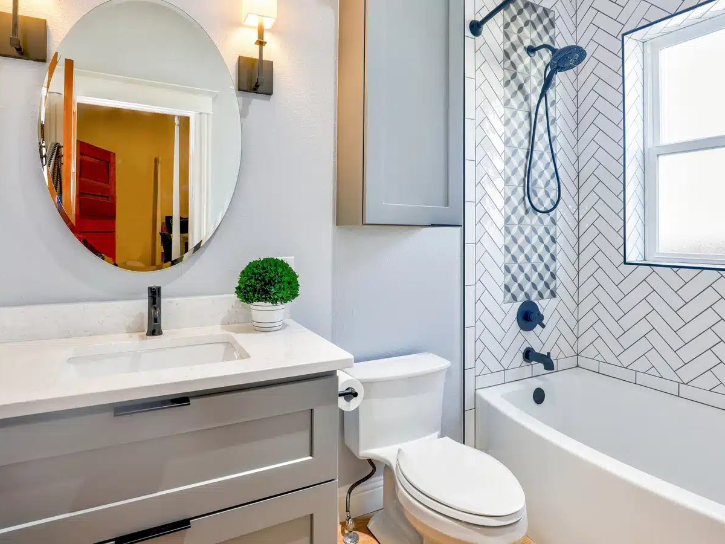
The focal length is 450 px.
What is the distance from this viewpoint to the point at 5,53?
49.7 inches

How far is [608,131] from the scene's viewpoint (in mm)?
2286

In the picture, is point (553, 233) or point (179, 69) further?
point (553, 233)

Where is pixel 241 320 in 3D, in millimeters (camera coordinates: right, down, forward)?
(-431, 172, 1596)

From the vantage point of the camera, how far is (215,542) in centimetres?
104

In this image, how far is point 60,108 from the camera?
1.34 meters

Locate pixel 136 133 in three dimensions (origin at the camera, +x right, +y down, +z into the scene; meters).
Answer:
(-0.73, -0.45, 1.44)

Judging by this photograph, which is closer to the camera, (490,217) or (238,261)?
(238,261)

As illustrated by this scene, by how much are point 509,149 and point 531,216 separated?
362 millimetres

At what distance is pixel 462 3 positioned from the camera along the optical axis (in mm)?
1786

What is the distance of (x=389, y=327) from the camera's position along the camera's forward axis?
1946 millimetres

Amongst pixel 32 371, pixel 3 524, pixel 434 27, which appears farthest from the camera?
pixel 434 27

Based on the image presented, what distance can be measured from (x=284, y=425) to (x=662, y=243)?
213 cm

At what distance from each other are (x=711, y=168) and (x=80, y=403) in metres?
2.60

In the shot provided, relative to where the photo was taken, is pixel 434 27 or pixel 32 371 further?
pixel 434 27

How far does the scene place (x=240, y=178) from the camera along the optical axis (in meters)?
1.61

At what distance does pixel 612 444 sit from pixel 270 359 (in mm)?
1847

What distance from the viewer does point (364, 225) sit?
1651 mm

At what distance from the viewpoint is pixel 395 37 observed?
165 centimetres

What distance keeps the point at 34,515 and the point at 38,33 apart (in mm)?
1278

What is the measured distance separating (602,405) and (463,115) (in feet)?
5.17

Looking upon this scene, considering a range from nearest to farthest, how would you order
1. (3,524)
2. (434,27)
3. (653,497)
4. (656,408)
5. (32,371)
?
1. (3,524)
2. (32,371)
3. (653,497)
4. (434,27)
5. (656,408)

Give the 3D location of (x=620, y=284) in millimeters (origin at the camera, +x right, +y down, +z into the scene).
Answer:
(1309, 67, 2272)
